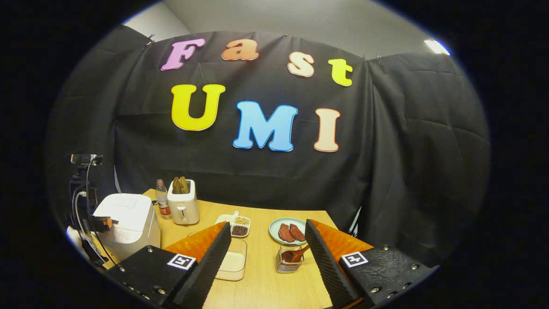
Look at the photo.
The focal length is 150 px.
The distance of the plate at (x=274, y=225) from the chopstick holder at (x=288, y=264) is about 28.8cm.
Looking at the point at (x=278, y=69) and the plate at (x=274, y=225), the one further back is the point at (x=278, y=69).
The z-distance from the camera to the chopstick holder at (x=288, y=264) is 32.9cm.
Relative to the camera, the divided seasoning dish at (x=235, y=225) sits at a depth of 57.7cm.
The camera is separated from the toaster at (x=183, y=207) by 47.4cm.
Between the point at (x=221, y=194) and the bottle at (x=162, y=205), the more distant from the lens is the point at (x=221, y=194).
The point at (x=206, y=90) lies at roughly 70.9cm from the camera.
